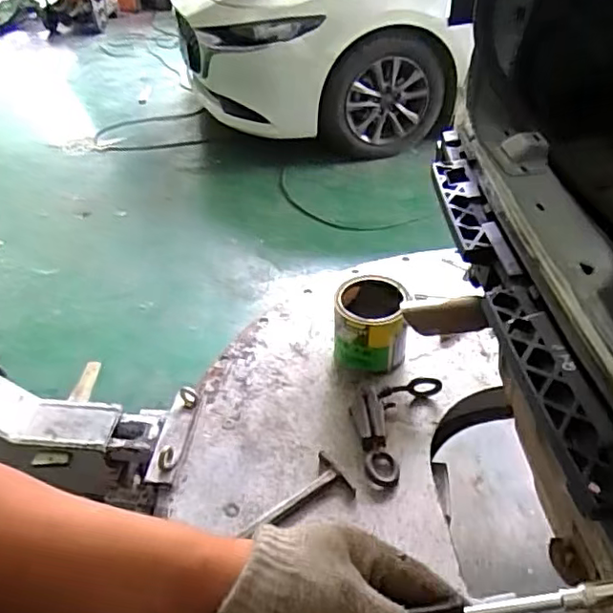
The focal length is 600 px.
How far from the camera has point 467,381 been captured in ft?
4.191

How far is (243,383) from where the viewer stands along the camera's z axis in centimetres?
129.3

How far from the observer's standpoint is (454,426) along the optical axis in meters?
1.323

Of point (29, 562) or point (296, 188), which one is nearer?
point (29, 562)

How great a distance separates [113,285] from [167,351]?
1.437 feet

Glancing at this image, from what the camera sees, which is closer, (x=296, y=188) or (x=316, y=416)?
(x=316, y=416)

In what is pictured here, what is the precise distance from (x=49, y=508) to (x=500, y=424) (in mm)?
1675

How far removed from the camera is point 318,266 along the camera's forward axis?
2483mm

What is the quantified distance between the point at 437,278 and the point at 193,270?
48.03 inches

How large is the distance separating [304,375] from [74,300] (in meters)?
1.347

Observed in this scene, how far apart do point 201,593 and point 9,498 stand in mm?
136

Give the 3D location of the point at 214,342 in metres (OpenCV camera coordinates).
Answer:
(-0.318, 0.128, 2.157)

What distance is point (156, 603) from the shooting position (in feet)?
1.148

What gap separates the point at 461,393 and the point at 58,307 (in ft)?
5.352

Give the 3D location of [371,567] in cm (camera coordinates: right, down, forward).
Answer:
(4.1, 16.0, 36.8)

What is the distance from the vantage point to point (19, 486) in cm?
38.9

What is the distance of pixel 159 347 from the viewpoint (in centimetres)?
217.0

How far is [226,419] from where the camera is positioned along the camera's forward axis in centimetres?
121.4

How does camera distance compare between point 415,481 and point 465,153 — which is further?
point 415,481

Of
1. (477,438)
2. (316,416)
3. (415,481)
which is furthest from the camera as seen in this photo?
(477,438)

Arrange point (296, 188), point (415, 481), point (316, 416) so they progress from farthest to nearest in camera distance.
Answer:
1. point (296, 188)
2. point (316, 416)
3. point (415, 481)

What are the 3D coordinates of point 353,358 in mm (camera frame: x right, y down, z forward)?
(105, 110, 1268)

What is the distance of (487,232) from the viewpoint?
1.867 feet
